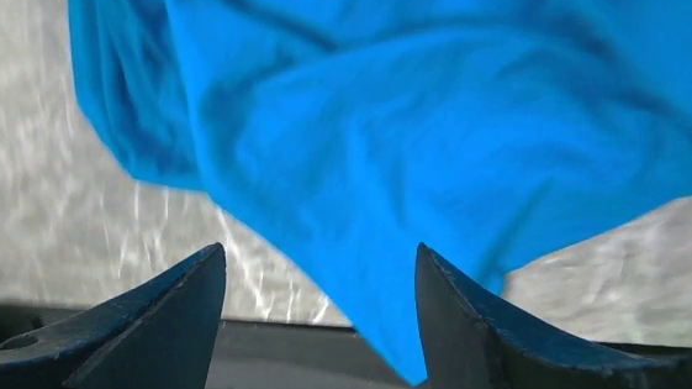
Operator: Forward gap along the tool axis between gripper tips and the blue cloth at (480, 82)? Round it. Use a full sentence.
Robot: Measured along the approach axis, the fingertips are short of the blue cloth by 0.11 meters.
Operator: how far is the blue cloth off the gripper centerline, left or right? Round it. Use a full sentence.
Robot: Compared with the fingertips, the blue cloth sits off to the side by 0.08 meters to the right.
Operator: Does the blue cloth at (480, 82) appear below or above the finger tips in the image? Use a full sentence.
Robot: The blue cloth at (480, 82) appears above the finger tips in the image.
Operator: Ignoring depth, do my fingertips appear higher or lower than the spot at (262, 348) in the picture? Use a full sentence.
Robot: The fingertips are higher in the picture.
